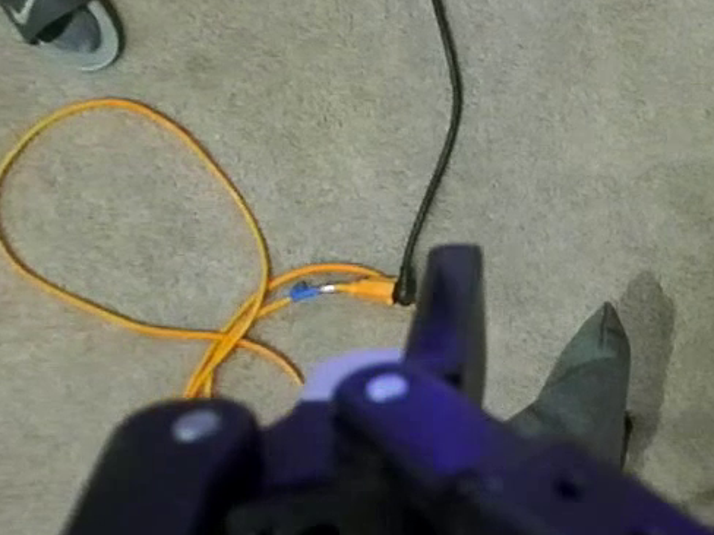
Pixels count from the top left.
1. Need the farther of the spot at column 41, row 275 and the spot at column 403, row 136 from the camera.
The spot at column 41, row 275
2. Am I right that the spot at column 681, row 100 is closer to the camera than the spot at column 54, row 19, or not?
Yes
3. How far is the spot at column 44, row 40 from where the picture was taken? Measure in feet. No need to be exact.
5 ft
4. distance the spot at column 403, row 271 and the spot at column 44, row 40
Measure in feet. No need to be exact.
2 ft
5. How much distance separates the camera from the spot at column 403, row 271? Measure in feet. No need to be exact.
4 ft
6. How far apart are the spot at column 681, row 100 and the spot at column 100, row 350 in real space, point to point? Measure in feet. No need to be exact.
3 ft
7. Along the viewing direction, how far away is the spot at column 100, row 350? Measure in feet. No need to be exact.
5 ft
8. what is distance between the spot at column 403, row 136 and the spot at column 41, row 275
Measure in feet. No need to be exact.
2 ft
